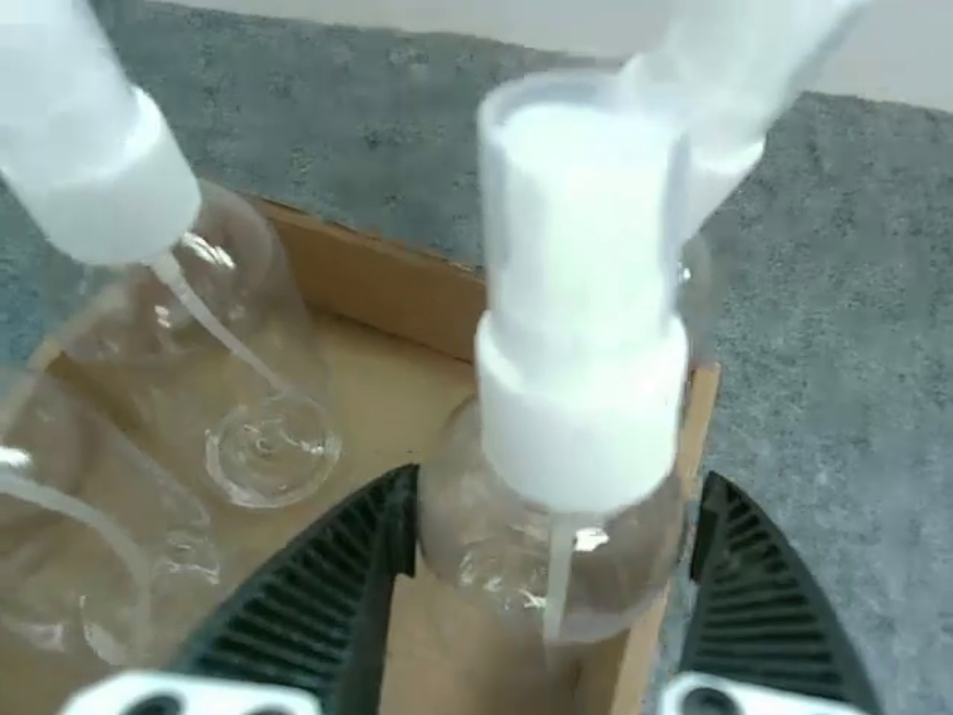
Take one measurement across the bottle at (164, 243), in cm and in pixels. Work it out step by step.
Physical size ≈ 3.6 cm
Endpoints: (60, 330), (227, 191)
Size in pixels = √((227 - 60)² + (330 - 191)²) = 217 px
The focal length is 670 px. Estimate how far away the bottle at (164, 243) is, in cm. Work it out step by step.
Depth = focal length × physical size / size in pixels = 670 × 3.6 / 217 = 11.1 cm
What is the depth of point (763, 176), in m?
0.254
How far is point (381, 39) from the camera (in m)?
0.286
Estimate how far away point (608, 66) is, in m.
0.279
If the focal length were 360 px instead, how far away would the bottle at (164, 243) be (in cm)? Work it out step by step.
Depth = focal length × physical size / size in pixels = 360 × 3.6 / 217 = 6.0 cm
